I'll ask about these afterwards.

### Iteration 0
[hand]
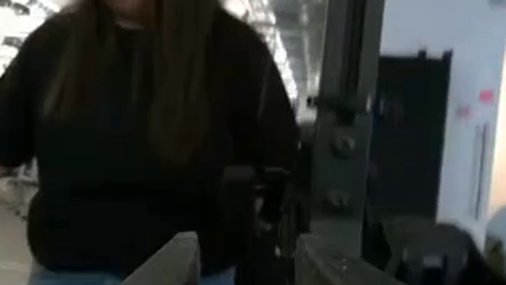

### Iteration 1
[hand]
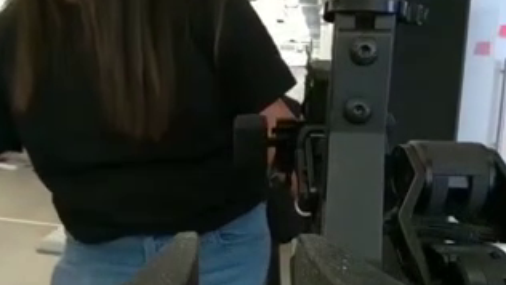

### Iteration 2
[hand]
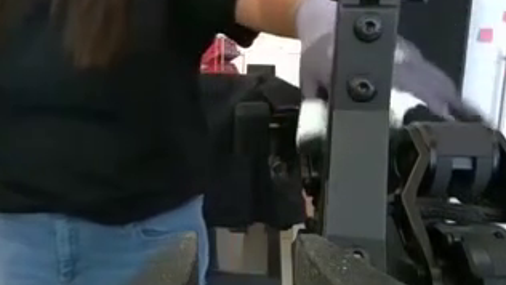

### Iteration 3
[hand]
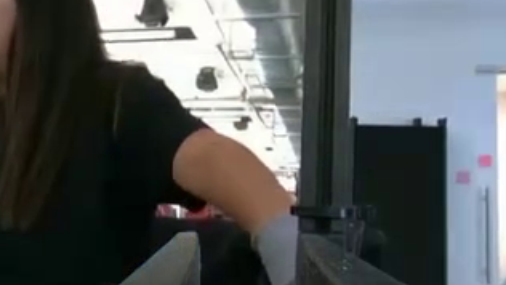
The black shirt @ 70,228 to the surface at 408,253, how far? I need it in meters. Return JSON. {"result_m": 2.685}
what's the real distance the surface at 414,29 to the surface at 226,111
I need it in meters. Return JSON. {"result_m": 1.585}
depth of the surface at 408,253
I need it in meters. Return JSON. {"result_m": 3.041}
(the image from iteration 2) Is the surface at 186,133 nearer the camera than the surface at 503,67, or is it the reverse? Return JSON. {"result": "surface at 186,133"}
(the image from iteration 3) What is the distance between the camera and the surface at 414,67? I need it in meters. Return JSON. {"result_m": 3.595}
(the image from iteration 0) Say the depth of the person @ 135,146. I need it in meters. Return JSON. {"result_m": 0.817}
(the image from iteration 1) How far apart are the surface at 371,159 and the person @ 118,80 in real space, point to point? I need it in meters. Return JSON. {"result_m": 0.591}
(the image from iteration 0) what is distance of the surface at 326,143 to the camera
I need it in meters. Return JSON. {"result_m": 0.193}
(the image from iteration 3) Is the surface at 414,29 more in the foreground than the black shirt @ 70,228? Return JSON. {"result": false}
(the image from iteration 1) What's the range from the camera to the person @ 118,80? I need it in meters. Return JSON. {"result_m": 0.715}
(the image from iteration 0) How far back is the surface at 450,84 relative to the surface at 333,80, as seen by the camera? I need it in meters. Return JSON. {"result_m": 3.018}
